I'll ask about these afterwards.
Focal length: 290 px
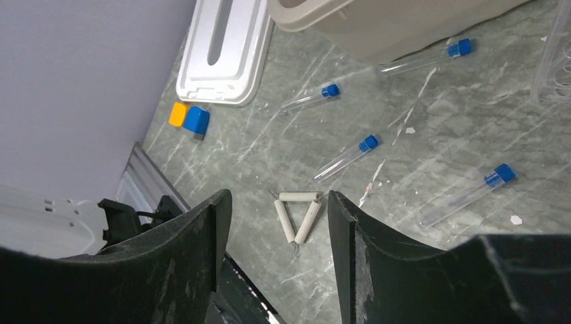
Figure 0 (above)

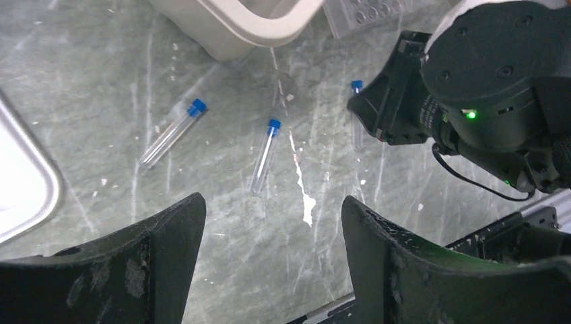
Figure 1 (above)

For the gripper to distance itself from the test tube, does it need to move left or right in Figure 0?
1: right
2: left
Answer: 2
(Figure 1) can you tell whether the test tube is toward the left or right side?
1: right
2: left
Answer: 2
